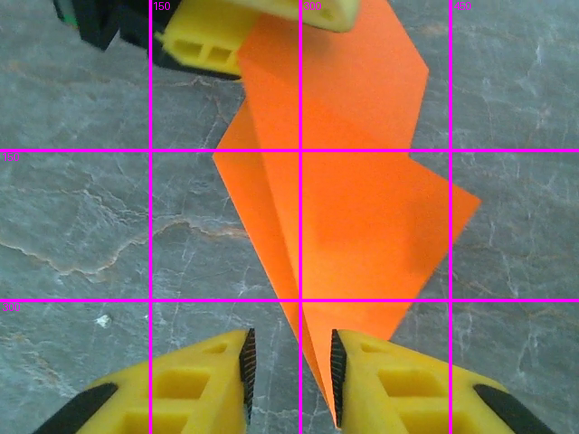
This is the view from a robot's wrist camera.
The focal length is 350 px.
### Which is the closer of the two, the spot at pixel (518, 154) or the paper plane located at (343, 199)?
paper plane located at (343, 199)

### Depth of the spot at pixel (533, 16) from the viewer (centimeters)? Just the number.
22

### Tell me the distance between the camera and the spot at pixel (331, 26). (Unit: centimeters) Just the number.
12

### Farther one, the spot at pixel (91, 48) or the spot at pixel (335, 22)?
spot at pixel (91, 48)

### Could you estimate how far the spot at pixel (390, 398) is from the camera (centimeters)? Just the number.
6

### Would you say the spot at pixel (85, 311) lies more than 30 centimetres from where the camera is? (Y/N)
N.

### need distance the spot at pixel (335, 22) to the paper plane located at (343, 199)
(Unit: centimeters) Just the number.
6

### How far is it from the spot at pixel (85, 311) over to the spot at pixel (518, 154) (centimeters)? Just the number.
21

